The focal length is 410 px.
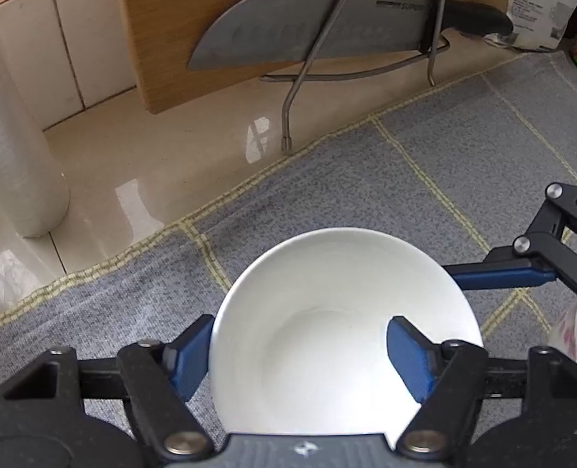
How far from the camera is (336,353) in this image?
169 millimetres

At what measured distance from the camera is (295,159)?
0.26 meters

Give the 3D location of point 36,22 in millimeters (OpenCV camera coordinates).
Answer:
(-152, -125, 184)

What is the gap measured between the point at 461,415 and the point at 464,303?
0.316 ft

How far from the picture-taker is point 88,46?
224 mm

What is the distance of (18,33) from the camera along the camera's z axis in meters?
0.18

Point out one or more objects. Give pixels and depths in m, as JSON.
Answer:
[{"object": "grey checked cloth", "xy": [365, 166], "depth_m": 0.264}, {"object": "knife", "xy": [321, 30], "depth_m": 0.211}, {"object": "white bowl", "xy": [338, 324], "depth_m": 0.173}]

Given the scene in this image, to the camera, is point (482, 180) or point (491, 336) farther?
point (482, 180)

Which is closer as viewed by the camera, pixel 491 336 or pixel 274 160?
pixel 491 336

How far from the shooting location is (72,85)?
24.0 centimetres

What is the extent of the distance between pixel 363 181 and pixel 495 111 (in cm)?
16.8

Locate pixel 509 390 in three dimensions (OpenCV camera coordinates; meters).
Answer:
(0.049, 0.036, 0.077)

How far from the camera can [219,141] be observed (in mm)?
259

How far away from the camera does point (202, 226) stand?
22.6 cm

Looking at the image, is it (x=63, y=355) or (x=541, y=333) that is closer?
(x=63, y=355)

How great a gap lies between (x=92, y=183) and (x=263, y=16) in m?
0.14

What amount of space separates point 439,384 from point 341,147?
0.680ft

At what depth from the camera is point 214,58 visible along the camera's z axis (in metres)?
0.19
